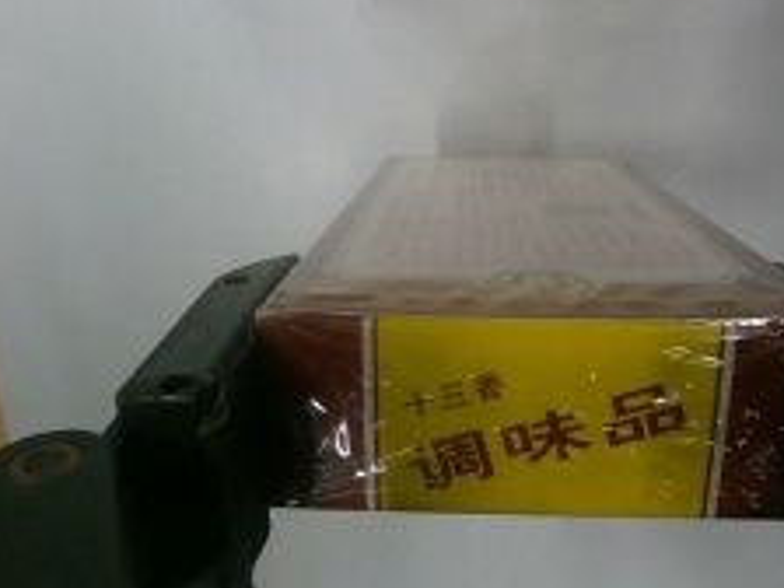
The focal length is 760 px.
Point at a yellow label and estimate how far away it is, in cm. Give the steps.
Position in the image: (544, 414)
Edges: (377, 412), (717, 420)
Apparent size = sqrt((717 - 377)^2 + (420 - 412)^2) = 340 px
Real size ≈ 3.0 cm
Distance = focal length * real size / apparent size = 760 * 3.0 / 340 = 6.7 cm
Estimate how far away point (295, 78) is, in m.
0.219
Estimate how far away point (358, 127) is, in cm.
22.2
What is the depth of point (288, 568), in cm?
27.2
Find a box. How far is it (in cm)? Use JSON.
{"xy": [544, 348], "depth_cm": 6.5}
